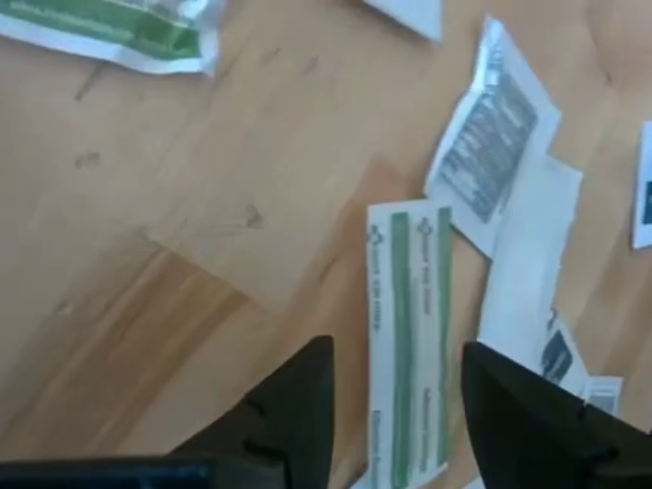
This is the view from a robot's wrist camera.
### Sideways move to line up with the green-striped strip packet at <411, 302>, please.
0.5cm to the right

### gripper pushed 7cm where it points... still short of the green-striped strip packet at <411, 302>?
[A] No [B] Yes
A

